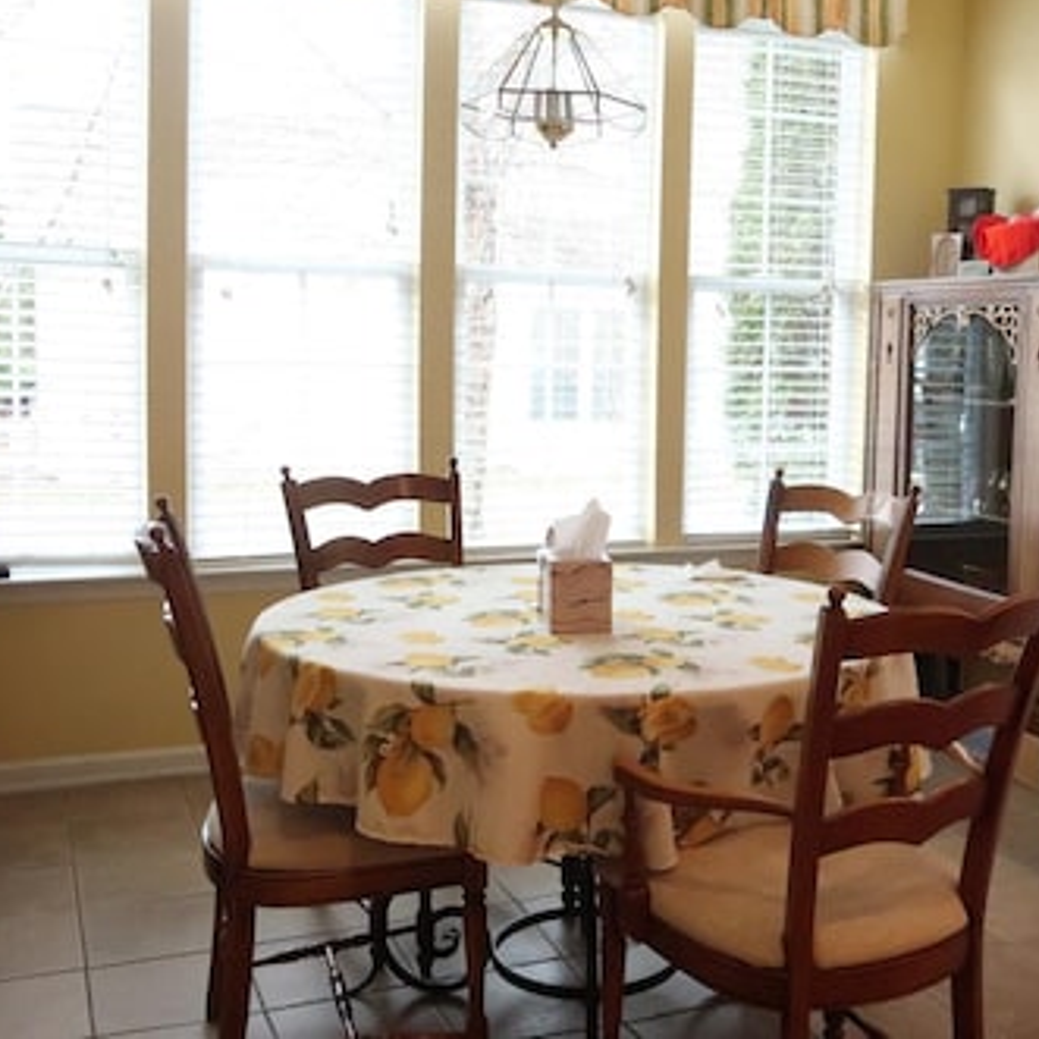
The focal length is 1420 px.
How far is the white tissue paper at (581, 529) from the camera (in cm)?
261.7
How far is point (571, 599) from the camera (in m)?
2.566
